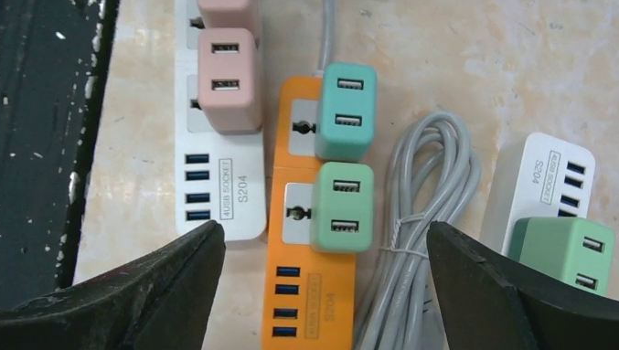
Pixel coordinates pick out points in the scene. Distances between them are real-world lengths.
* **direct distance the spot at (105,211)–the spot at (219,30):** 5.3 inches
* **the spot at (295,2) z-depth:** 10.9 inches
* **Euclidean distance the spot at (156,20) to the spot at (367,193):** 7.5 inches
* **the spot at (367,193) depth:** 6.9 inches
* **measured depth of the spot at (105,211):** 9.6 inches
